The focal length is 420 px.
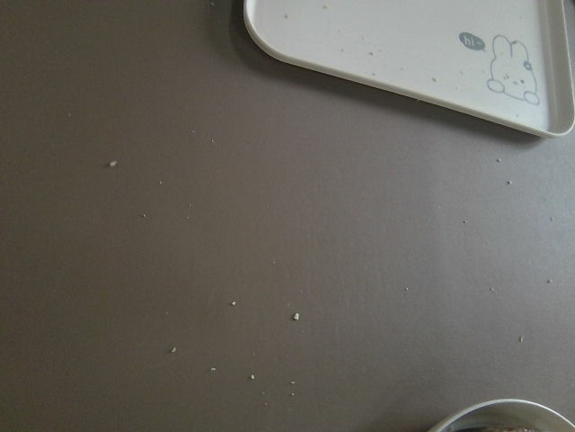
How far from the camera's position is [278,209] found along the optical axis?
26.9 cm

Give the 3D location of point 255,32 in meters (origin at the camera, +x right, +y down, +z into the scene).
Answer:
(-0.022, -0.124, 0.280)

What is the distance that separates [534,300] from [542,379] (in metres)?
0.058

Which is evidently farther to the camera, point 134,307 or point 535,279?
point 535,279

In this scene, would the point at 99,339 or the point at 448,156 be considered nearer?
the point at 99,339

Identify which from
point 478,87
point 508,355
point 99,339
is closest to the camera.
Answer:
point 99,339

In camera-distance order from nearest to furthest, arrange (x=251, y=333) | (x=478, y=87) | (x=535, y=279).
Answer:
(x=251, y=333) < (x=535, y=279) < (x=478, y=87)

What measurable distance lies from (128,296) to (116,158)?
0.259 feet

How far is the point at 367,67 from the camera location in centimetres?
31.8

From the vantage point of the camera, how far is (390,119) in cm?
31.6

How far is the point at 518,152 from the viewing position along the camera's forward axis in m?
0.355

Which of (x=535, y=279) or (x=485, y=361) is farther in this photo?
(x=535, y=279)

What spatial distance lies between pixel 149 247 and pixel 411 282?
175 millimetres

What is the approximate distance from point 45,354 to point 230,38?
22.1 cm

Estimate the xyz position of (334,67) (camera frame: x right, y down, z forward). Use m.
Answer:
(0.033, -0.106, 0.295)

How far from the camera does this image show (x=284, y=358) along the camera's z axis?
0.818 ft

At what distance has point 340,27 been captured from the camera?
1.043ft

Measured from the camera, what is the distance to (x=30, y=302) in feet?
0.694

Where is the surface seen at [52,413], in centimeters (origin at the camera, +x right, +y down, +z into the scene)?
(-11.6, 9.6, 20.4)

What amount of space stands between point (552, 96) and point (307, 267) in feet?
0.974

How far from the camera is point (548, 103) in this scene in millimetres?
380

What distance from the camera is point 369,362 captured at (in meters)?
0.267

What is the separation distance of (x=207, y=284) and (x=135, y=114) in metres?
0.110
